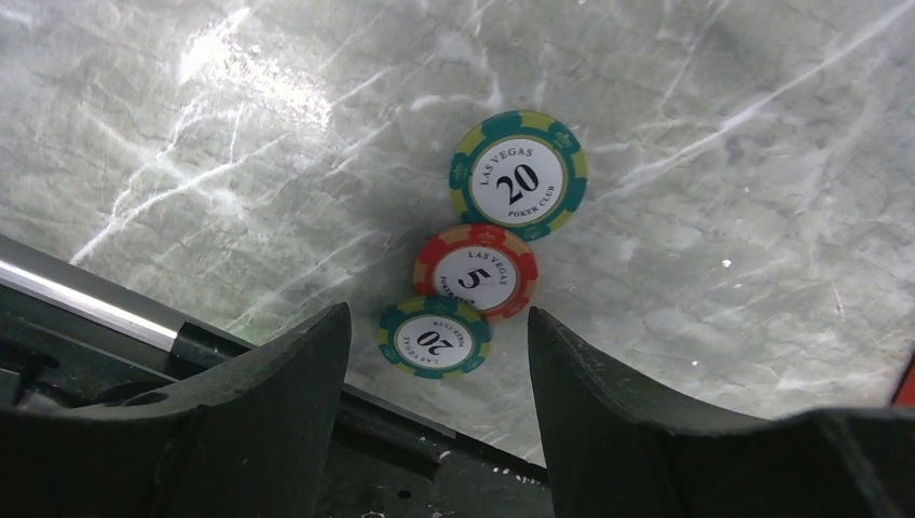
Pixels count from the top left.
- The green chip at (433, 331) — how wide is it in reality?
- 39 mm
